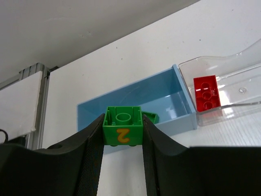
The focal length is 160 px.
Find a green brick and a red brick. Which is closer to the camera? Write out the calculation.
Green brick: pixel (122, 122), depth ≈ 12.8 cm
Red brick: pixel (206, 93), depth ≈ 23.6 cm
Compare the depths: 12.8 < 23.6
Closer: green brick
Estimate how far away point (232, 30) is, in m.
0.287
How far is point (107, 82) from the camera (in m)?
0.356
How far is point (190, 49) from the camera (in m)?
0.306
